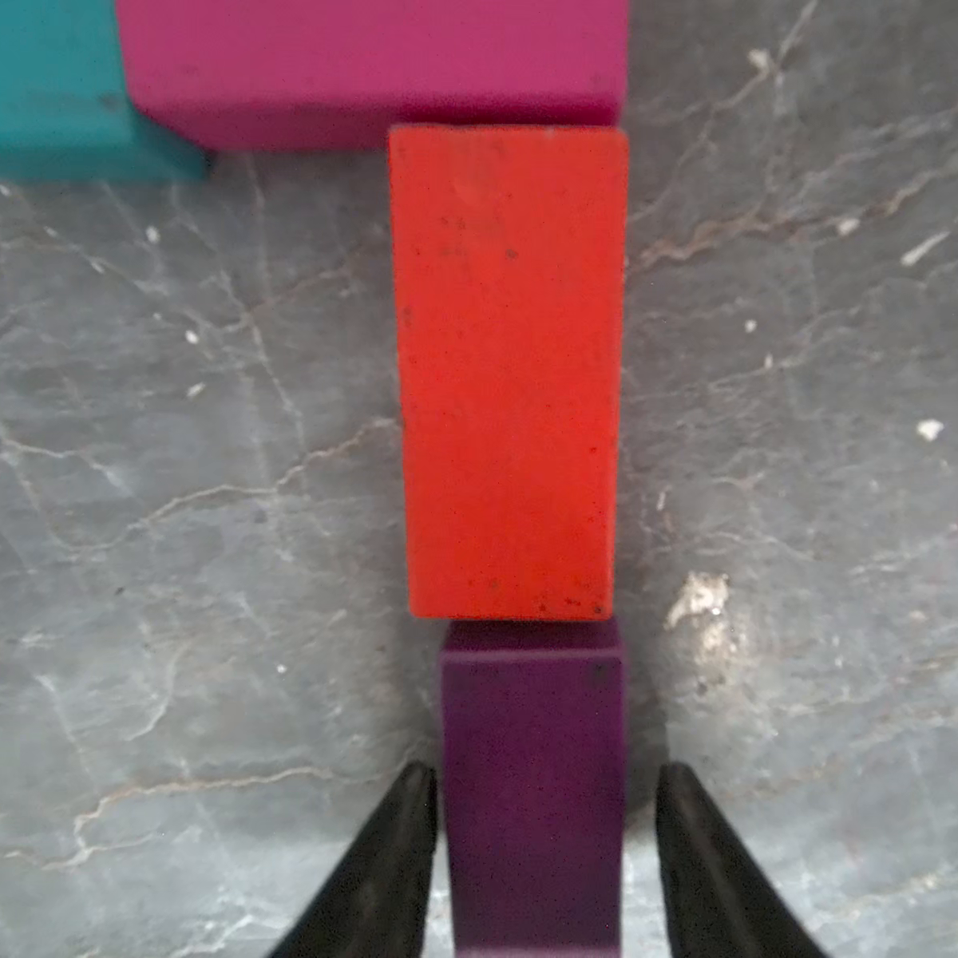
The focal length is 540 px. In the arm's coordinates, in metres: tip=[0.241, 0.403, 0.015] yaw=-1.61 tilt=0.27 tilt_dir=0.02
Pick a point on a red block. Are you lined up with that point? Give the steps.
Red block: pixel (508, 373)
Going straight down, the gripper lands at: (562, 786)
Error right in the image: about -0.007 m
Error up in the image: about 0.068 m
Image right, in the arm's axes = (cos(yaw), sin(yaw)) = (cos(-1.61), sin(-1.61)) = (-0.039, -0.999)
Image up, in the arm's axes = (-sin(yaw), cos(yaw)) = (0.999, -0.039)
Move = error right * image right + error up * image up = -0.007 * (-0.039, -0.999) + 0.068 * (0.999, -0.039) = (0.068, 0.004) m
Target = tip + move = (0.241, 0.403) + (0.068, 0.004) = (0.309, 0.407) m
Distance to move = sqrt(0.068^2 + 0.004^2) = 0.068 m
Lined up (within 0.02 m)? 0.068 >= 0.02, so no
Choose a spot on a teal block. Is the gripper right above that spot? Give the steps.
Teal block: pixel (6, 81)
Going straight down, the gripper lands at: (562, 786)
Error right in the image: about -0.067 m
Error up in the image: about 0.099 m
Image right, in the arm's axes = (cos(yaw), sin(yaw)) = (cos(-1.61), sin(-1.61)) = (-0.039, -0.999)
Image up, in the arm's axes = (-sin(yaw), cos(yaw)) = (0.999, -0.039)
Move = error right * image right + error up * image up = -0.067 * (-0.039, -0.999) + 0.099 * (0.999, -0.039) = (0.102, 0.063) m
Target = tip + move = (0.241, 0.403) + (0.102, 0.063) = (0.343, 0.466) m
Distance to move = sqrt(0.102^2 + 0.063^2) = 0.120 m
Lined up (within 0.02 m)? 0.120 >= 0.02, so no
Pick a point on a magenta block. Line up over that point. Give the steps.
Magenta block: pixel (370, 60)
Going straight down, the gripper lands at: (562, 786)
Error right in the image: about -0.023 m
Error up in the image: about 0.101 m
Image right, in the arm's axes = (cos(yaw), sin(yaw)) = (cos(-1.61), sin(-1.61)) = (-0.039, -0.999)
Image up, in the arm's axes = (-sin(yaw), cos(yaw)) = (0.999, -0.039)
Move = error right * image right + error up * image up = -0.023 * (-0.039, -0.999) + 0.101 * (0.999, -0.039) = (0.102, 0.019) m
Target = tip + move = (0.241, 0.403) + (0.102, 0.019) = (0.343, 0.422) m
Distance to move = sqrt(0.102^2 + 0.019^2) = 0.104 m
Lined up already (within 0.02 m)? 0.104 >= 0.02, so no
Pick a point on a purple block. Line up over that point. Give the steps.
Purple block: pixel (534, 712)
Going straight down, the gripper lands at: (562, 786)
Error right in the image: about -0.004 m
Error up in the image: about 0.024 m
Image right, in the arm's axes = (cos(yaw), sin(yaw)) = (cos(-1.61), sin(-1.61)) = (-0.039, -0.999)
Image up, in the arm's axes = (-sin(yaw), cos(yaw)) = (0.999, -0.039)
Move = error right * image right + error up * image up = -0.004 * (-0.039, -0.999) + 0.024 * (0.999, -0.039) = (0.024, 0.003) m
Target = tip + move = (0.241, 0.403) + (0.024, 0.003) = (0.265, 0.406) m
Distance to move = sqrt(0.024^2 + 0.003^2) = 0.024 m
Lined up already (within 0.02 m)? 0.024 >= 0.02, so no
